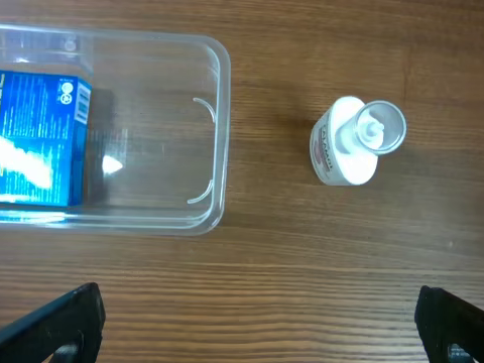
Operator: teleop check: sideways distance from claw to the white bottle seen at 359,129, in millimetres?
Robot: right: 50
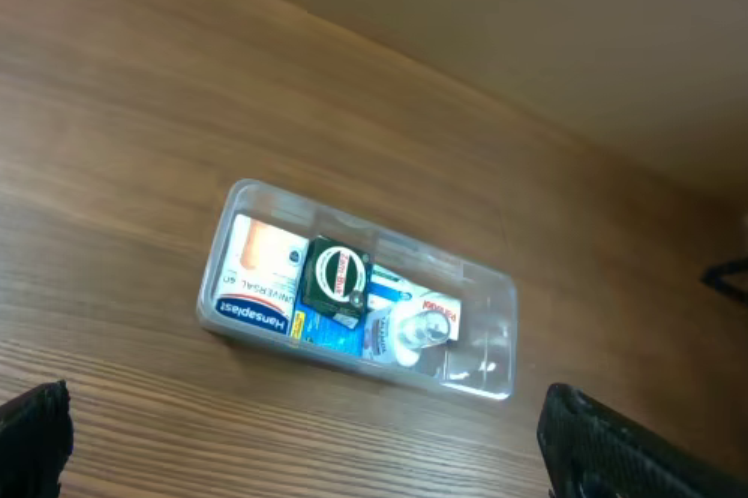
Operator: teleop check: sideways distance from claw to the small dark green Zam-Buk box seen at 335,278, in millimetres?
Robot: right: 25
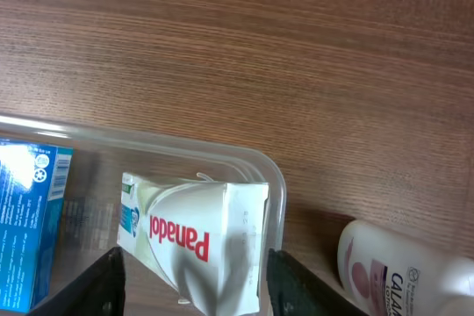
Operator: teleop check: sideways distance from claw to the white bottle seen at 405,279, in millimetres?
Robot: right: 98
